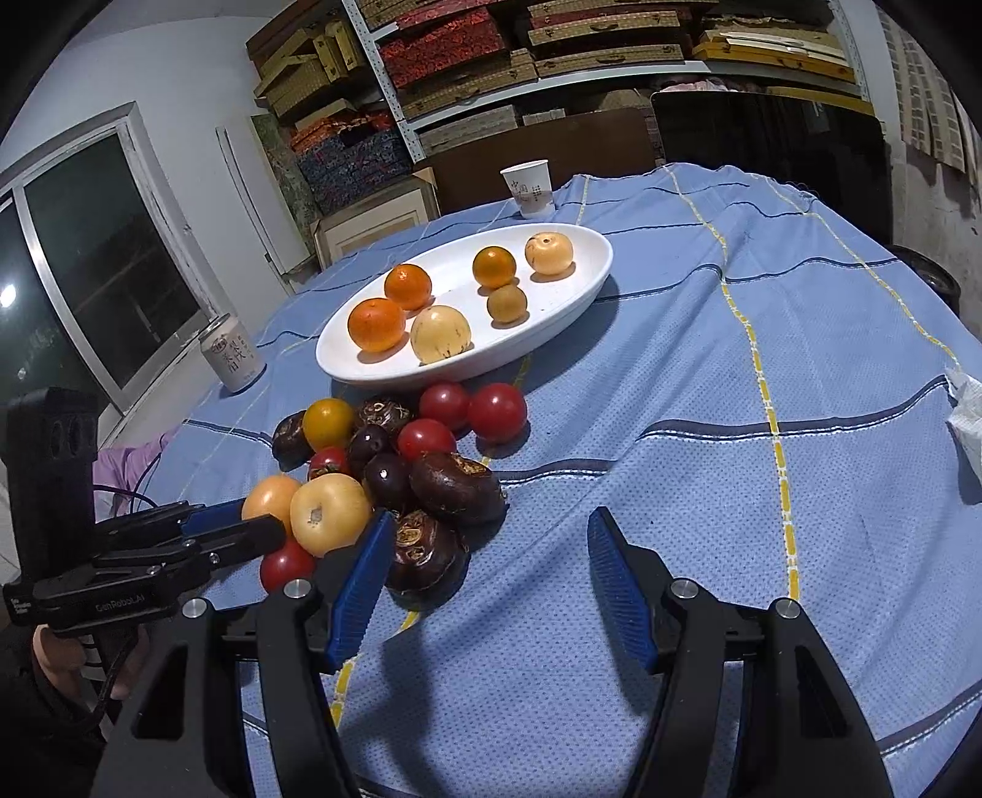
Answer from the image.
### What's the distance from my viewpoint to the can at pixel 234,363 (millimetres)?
I'd estimate 377mm.

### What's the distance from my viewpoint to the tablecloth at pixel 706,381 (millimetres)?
I'd estimate 172mm.

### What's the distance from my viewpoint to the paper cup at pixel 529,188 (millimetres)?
I'd estimate 471mm.

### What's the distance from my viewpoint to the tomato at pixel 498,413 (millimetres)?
I'd estimate 183mm.

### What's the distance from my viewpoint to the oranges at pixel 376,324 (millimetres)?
I'd estimate 274mm.

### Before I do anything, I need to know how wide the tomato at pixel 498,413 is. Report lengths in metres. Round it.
It's about 0.03m across.

